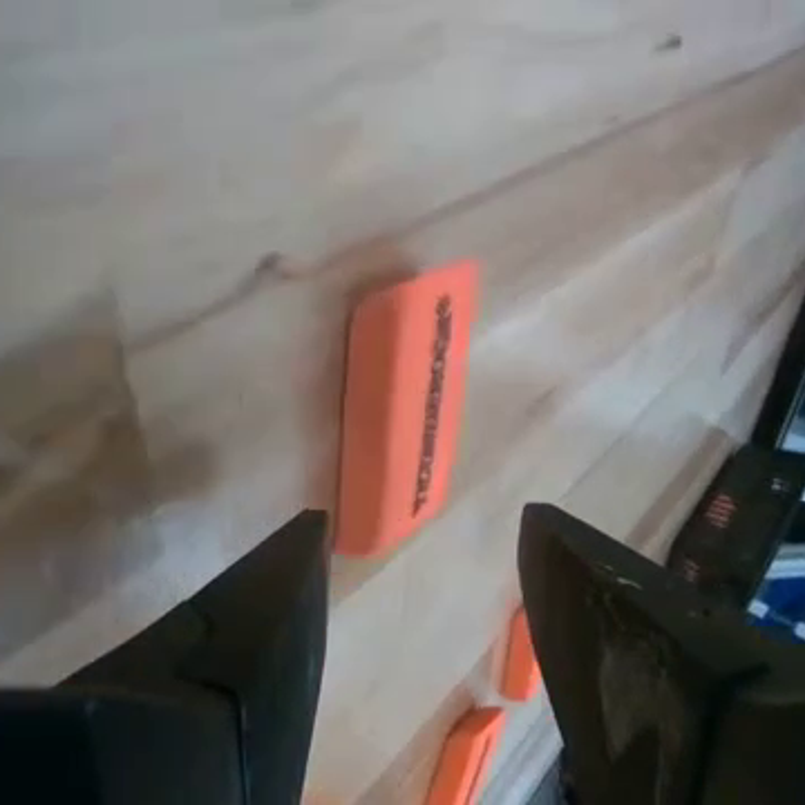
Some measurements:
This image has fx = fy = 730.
- tool tip to the stick seen at <408, 408>: 21mm
